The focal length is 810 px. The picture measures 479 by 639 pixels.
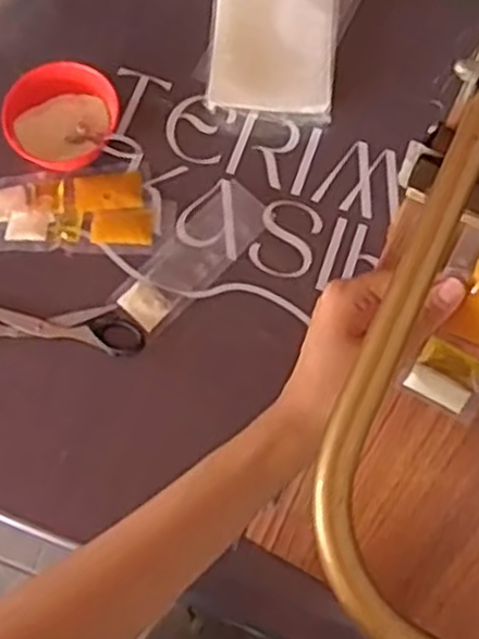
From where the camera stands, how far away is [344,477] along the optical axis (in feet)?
1.05

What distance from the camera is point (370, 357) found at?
0.33m

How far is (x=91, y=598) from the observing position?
39.6cm

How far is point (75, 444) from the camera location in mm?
663

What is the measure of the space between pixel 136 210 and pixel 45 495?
24.9 cm

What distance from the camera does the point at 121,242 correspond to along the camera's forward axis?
2.323 ft

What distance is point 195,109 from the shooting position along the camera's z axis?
753 millimetres

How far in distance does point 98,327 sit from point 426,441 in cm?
29.3

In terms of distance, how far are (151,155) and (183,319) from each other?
16.1 cm

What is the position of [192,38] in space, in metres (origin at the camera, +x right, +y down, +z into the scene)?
(-0.047, -0.275, 0.760)

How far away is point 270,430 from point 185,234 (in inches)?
13.33

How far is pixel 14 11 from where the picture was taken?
79.6cm

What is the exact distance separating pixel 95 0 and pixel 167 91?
0.14 m

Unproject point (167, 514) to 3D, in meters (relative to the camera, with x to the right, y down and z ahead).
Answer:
(-0.035, 0.089, 0.401)

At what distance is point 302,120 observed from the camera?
2.383 ft

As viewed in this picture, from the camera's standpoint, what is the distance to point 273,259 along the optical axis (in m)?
0.71

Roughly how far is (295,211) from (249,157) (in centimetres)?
6.9

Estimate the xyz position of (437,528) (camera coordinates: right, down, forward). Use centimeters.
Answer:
(12.7, 13.1, 56.2)
